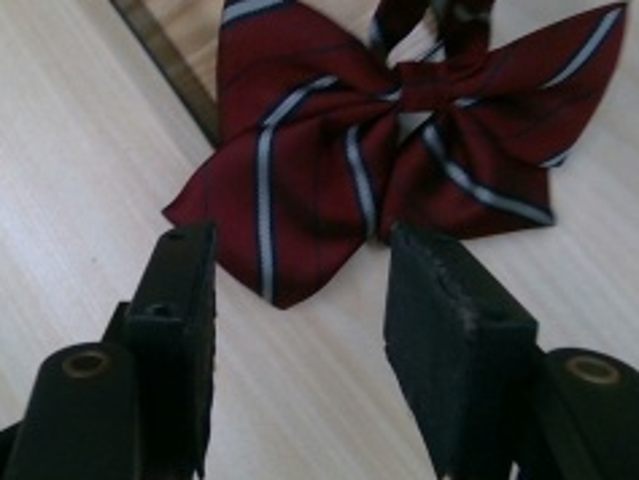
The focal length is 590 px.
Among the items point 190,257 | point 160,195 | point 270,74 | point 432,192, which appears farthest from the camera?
point 160,195

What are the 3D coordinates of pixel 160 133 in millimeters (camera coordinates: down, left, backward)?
(-43, 65, -231)

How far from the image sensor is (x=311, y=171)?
0.197m

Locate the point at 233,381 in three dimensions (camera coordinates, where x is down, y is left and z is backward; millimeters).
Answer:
(54, 34, -225)

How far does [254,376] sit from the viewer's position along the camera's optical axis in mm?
225

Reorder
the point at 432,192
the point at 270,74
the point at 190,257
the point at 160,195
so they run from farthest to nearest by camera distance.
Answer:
1. the point at 160,195
2. the point at 432,192
3. the point at 270,74
4. the point at 190,257

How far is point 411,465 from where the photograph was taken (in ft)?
0.736

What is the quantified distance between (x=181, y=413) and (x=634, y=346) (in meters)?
0.206

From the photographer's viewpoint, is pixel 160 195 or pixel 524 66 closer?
pixel 524 66

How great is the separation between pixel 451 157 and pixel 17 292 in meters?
0.176

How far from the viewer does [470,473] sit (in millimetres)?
78

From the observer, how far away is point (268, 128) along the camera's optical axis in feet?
0.635

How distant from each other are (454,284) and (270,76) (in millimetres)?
127

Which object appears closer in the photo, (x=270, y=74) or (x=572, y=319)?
(x=270, y=74)

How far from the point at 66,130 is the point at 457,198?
0.156 m

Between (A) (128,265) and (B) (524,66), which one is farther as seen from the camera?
(A) (128,265)

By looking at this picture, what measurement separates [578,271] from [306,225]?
4.10 inches

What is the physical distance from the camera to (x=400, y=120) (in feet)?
0.654

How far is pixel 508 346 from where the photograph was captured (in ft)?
0.239

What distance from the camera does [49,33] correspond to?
0.765 feet

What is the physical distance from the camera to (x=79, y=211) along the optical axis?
22.9 centimetres

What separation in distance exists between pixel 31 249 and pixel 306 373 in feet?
0.399

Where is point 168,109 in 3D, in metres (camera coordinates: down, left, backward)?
(-0.053, 0.061, -0.232)
